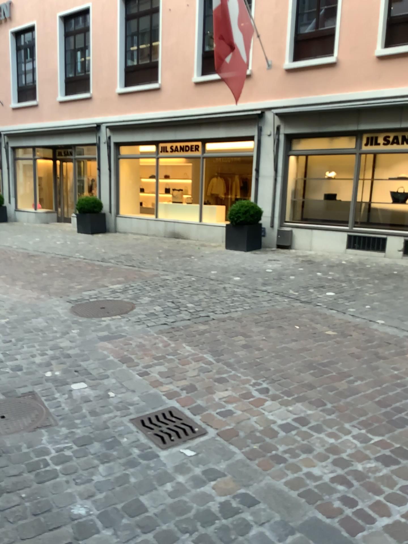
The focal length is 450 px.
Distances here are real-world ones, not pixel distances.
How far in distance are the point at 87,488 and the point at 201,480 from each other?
52cm

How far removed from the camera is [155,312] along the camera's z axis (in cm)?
499

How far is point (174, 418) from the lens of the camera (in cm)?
269

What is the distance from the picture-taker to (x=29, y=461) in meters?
2.22

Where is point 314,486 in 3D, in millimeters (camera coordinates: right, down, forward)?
(510, 1010, 2064)

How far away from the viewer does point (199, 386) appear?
314 centimetres

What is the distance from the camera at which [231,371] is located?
134 inches

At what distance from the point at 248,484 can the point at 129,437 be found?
0.73 meters

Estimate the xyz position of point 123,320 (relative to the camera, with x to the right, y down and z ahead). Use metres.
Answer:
(-0.83, 0.57, 4.67)

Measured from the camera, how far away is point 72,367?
3.43 meters

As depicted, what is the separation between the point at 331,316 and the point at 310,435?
2.55 m

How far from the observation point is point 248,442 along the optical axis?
2.43 meters

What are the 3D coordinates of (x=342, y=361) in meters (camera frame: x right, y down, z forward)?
(1.11, 0.76, 3.60)

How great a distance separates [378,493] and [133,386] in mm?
1693

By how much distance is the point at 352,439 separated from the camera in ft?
8.07

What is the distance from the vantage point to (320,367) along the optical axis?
3465 millimetres
